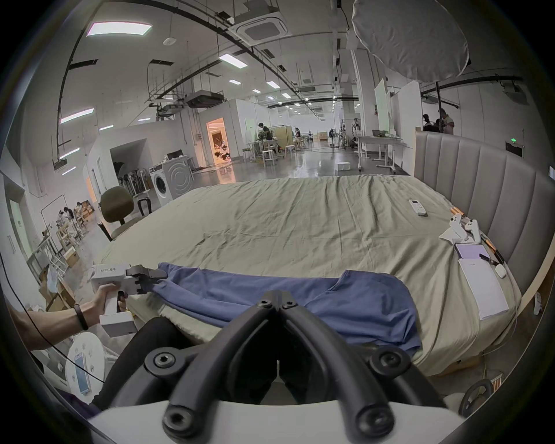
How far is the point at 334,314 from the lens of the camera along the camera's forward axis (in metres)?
0.251

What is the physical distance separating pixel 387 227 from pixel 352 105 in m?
7.919

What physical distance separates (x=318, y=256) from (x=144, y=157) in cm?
842.3

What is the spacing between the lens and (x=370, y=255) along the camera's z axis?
1.306ft

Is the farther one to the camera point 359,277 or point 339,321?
point 359,277

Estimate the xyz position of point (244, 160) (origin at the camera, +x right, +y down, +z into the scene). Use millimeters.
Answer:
(-1377, -2578, 6520)

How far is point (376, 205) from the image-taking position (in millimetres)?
635

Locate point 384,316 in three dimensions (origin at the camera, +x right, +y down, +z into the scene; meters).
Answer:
(0.186, 0.166, 0.217)

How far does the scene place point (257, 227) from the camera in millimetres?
616

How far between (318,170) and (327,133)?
4336mm

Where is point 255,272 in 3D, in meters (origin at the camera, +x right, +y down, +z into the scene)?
(-0.058, 0.131, 0.411)

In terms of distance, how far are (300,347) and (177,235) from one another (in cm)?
75.4

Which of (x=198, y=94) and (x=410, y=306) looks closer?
(x=410, y=306)

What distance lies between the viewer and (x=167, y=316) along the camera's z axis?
29.5 centimetres

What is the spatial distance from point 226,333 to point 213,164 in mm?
8319

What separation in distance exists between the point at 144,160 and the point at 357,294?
8.612 m

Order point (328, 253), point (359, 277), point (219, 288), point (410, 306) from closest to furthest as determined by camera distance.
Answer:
point (410, 306) < point (359, 277) < point (219, 288) < point (328, 253)

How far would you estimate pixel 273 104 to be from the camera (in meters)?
6.640

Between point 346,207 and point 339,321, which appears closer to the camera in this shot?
point 339,321

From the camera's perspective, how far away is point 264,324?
0.076 m

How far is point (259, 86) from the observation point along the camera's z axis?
6028 mm

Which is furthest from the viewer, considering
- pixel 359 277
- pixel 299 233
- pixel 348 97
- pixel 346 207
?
pixel 348 97

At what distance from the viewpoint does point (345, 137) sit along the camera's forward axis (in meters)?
6.297
